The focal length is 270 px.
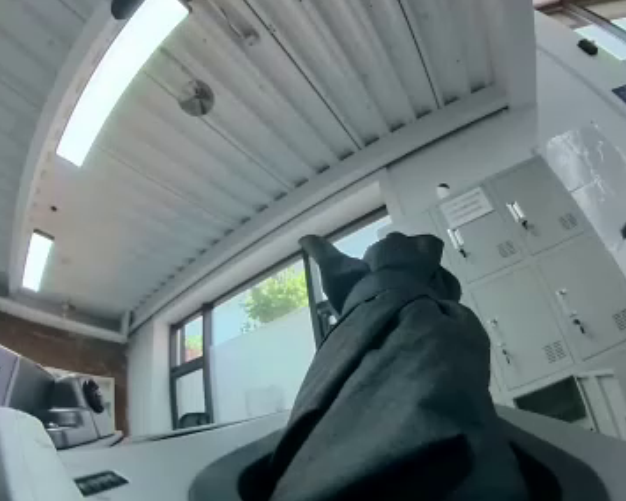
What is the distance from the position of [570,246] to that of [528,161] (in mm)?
463

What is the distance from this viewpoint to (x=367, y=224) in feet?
7.634

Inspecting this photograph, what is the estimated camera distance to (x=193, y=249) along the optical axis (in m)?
2.968

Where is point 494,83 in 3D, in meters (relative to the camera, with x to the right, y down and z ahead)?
(1.315, -1.361, 1.563)

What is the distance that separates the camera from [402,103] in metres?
1.782

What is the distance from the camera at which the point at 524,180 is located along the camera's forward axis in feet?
2.950

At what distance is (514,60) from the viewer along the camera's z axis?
1.208 m

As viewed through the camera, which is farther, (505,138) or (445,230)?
(505,138)

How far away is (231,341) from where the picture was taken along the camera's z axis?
2.846m

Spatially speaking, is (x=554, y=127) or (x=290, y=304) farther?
(x=290, y=304)

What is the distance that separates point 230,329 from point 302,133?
7.054ft

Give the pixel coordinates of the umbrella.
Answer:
(390, 394)

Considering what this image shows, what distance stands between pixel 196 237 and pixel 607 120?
3.687m

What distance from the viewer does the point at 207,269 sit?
2921mm

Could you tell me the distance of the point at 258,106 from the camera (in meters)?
1.792

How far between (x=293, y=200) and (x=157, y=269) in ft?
6.375

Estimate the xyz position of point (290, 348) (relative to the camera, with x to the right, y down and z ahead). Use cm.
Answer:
(-22.3, 84.0, 229.3)

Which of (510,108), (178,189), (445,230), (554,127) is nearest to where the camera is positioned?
(445,230)
